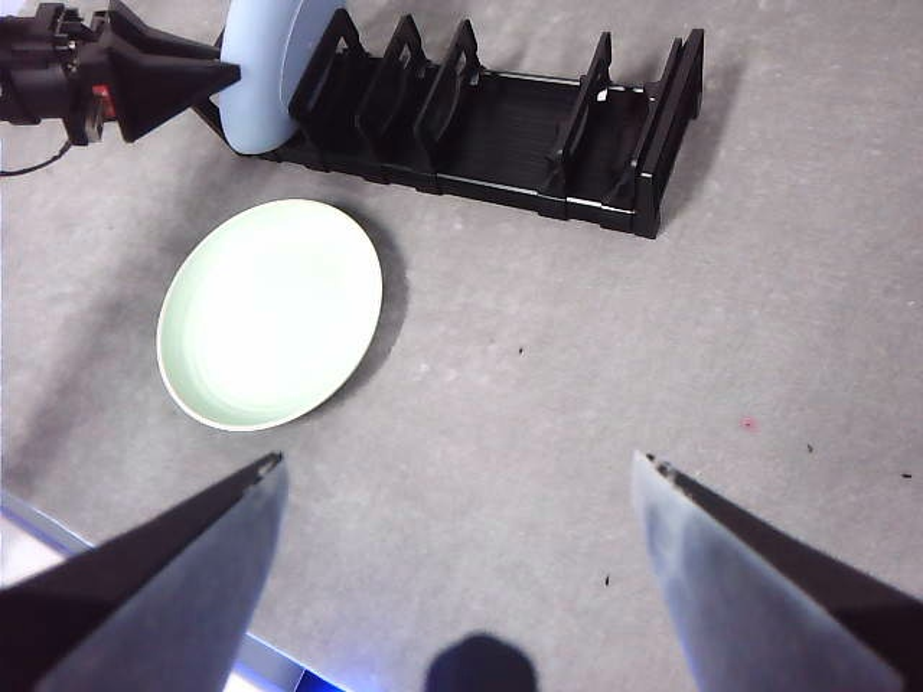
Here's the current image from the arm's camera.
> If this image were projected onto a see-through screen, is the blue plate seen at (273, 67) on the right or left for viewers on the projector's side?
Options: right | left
left
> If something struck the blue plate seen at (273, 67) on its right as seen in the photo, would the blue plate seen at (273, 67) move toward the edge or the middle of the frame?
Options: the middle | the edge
the edge
